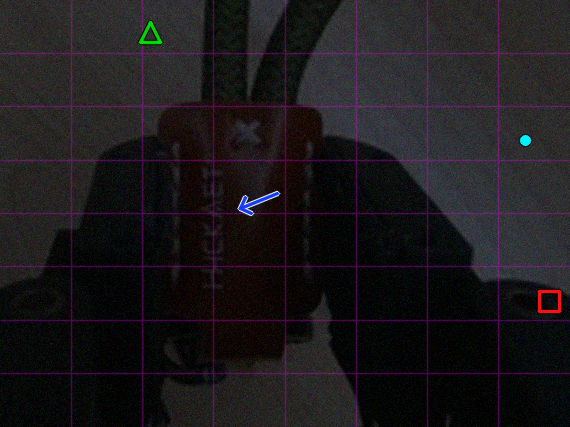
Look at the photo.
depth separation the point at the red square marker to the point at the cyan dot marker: 13.0 centimetres
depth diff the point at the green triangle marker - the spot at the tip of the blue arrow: 9.1 centimetres
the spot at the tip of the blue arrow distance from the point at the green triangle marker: 10.9 centimetres
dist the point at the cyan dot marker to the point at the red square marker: 14.0 centimetres
